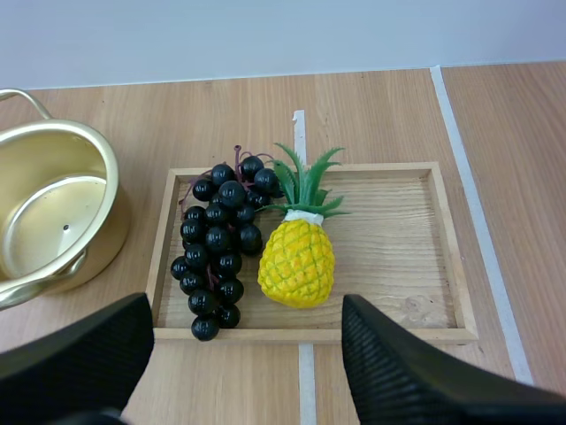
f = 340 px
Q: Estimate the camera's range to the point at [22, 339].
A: 30.0 centimetres.
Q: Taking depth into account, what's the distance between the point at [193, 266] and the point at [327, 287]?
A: 10.5 centimetres.
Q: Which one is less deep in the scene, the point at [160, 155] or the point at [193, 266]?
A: The point at [193, 266].
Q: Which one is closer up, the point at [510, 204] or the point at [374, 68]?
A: The point at [510, 204].
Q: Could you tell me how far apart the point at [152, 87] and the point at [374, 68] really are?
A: 27.5 centimetres.
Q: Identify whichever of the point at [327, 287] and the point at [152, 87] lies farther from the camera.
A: The point at [152, 87].
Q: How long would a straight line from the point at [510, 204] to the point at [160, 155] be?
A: 36.1 centimetres.
